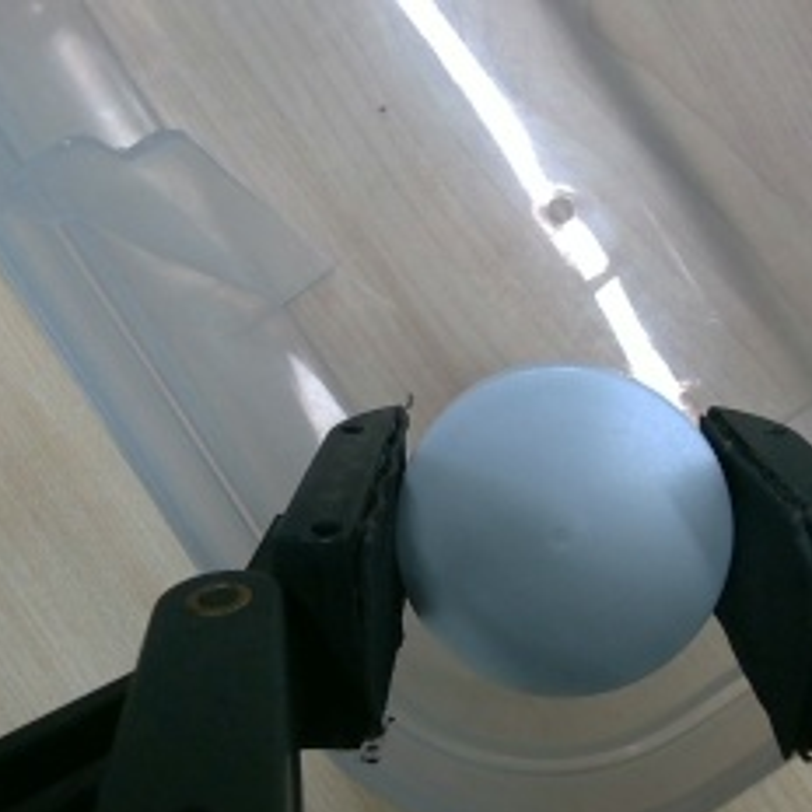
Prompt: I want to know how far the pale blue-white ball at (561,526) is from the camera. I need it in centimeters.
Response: 8.1

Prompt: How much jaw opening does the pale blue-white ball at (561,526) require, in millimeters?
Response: 37

